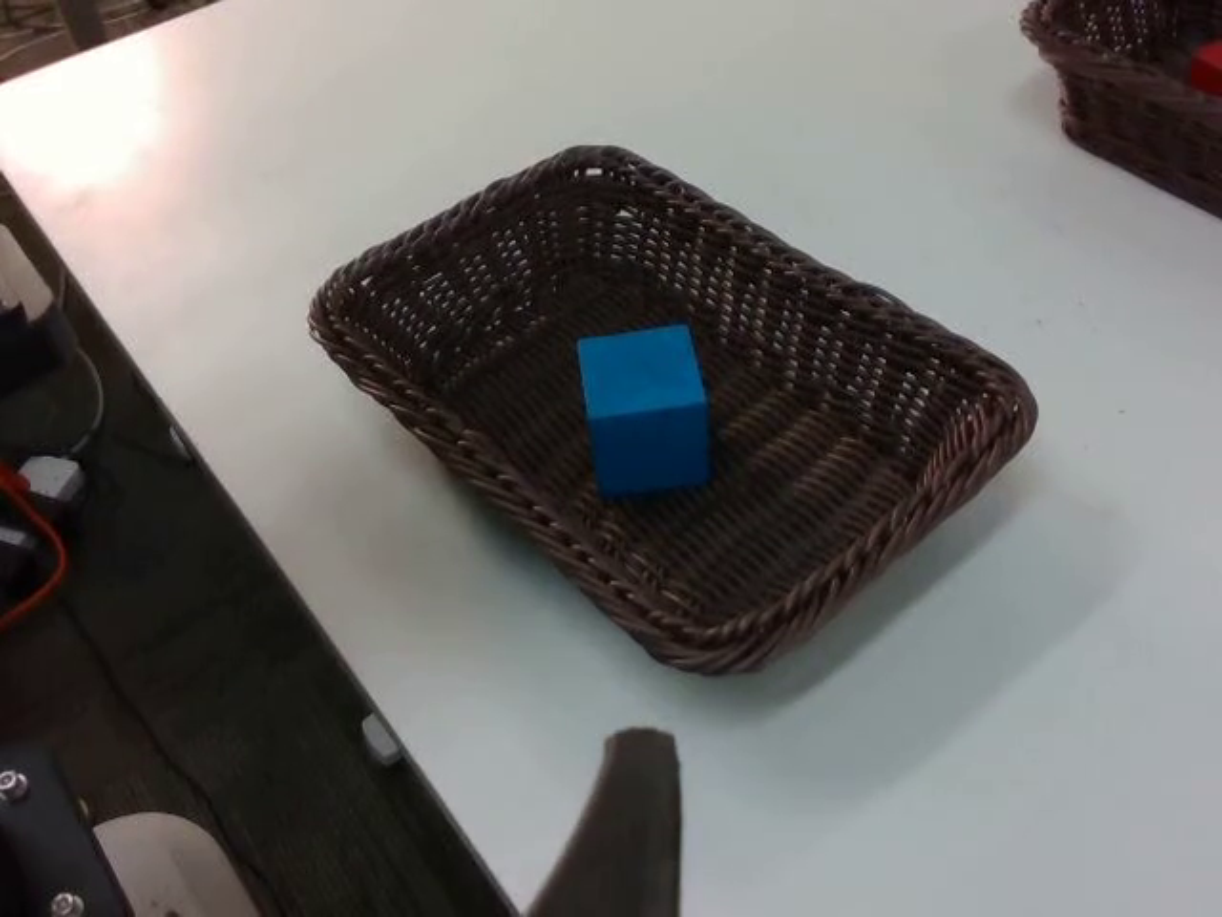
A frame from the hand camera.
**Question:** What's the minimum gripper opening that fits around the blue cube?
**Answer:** 0.051 meters

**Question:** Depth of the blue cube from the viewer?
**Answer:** 0.474 meters

